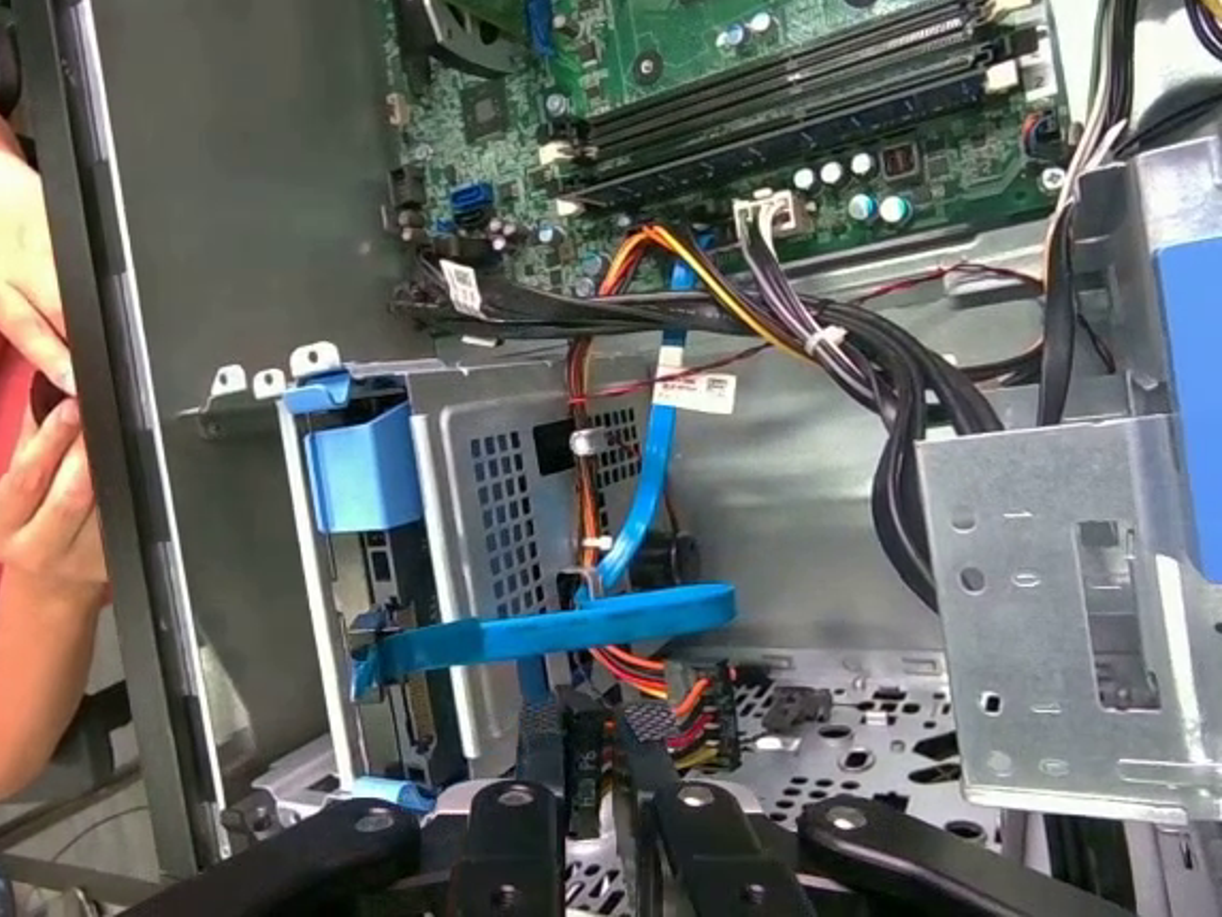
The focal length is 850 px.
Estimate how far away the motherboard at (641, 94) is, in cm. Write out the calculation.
Physical size ≈ 25.1 cm
Opposite edges: (389, 94), (1060, 94)
Size in pixels = 1060 − 389 = 671 px
Depth = focal length × physical size ÷ size in pixels = 850 × 25.1 ÷ 671 = 31.8 cm
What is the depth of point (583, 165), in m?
0.320
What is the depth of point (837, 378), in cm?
22.5
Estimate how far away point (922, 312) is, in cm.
27.8
